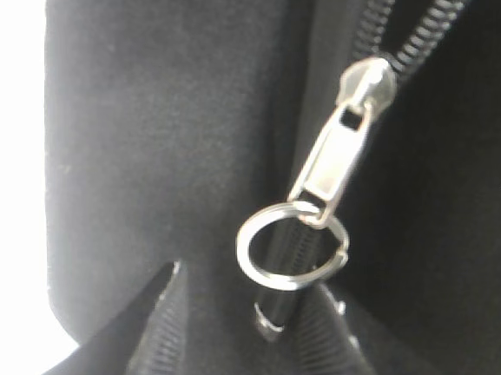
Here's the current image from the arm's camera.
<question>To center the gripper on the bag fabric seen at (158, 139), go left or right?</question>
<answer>left</answer>
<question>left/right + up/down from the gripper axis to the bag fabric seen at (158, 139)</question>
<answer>left 2.4 centimetres, up 4.2 centimetres</answer>
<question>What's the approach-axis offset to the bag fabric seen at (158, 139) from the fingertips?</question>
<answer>around 1.1 centimetres</answer>
